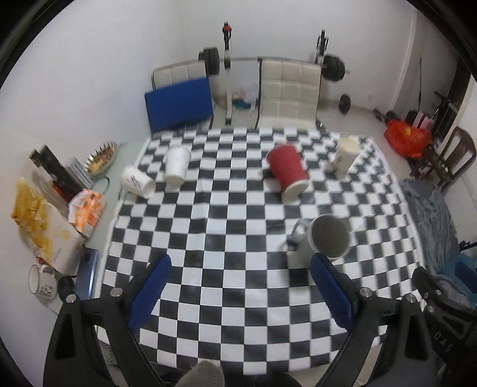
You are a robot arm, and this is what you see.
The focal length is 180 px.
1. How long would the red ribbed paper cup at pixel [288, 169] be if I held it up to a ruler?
Approximately 12.8 cm.
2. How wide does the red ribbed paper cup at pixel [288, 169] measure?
Approximately 7.4 cm.
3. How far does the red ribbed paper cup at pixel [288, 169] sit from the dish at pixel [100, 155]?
Approximately 69.2 cm.
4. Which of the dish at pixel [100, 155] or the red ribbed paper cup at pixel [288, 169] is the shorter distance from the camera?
The red ribbed paper cup.
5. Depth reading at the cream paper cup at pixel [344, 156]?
Approximately 42.4 cm.
